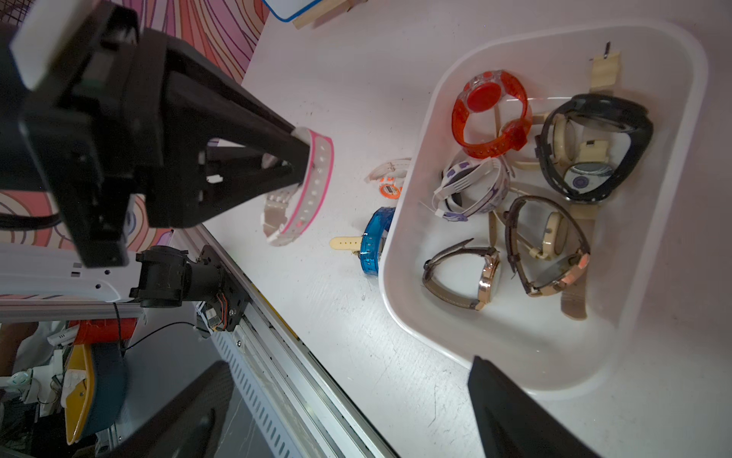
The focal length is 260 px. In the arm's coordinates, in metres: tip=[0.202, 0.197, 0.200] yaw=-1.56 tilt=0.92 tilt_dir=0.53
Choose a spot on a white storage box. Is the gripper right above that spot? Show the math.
White storage box: at (557, 355)
Where the gripper would land: (448, 343)
Offset right in the image ≈ 0.071 m
Offset up in the image ≈ -0.008 m
Image right, in the arm's axes = (cos(yaw), sin(yaw)) = (cos(-1.56), sin(-1.56)) = (0.011, -1.000)
Image up, in the arm's axes = (-sin(yaw), cos(yaw)) = (1.000, 0.011)
Move = offset right * image right + offset up * image up = 0.071 * (0.011, -1.000) + (-0.008) * (1.000, 0.011) = (-0.007, -0.071) m
New position = tip + move = (0.202, 0.197) + (-0.007, -0.071) = (0.195, 0.126) m
Distance to move = sqrt((-0.007)^2 + (-0.071)^2) = 0.071 m
Lined up (within 0.02 m)? 0.071 >= 0.02, so no
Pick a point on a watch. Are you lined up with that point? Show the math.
Watch: at (489, 280)
Where the gripper would land: (448, 343)
Offset right in the image ≈ 0.031 m
Offset up in the image ≈ 0.046 m
Image right, in the arm's axes = (cos(yaw), sin(yaw)) = (cos(-1.56), sin(-1.56)) = (0.011, -1.000)
Image up, in the arm's axes = (-sin(yaw), cos(yaw)) = (1.000, 0.011)
Move = offset right * image right + offset up * image up = 0.031 * (0.011, -1.000) + 0.046 * (1.000, 0.011) = (0.046, -0.030) m
New position = tip + move = (0.202, 0.197) + (0.046, -0.030) = (0.248, 0.167) m
Distance to move = sqrt(0.046^2 + (-0.030)^2) = 0.055 m
Lined up (within 0.02 m)? 0.055 >= 0.02, so no
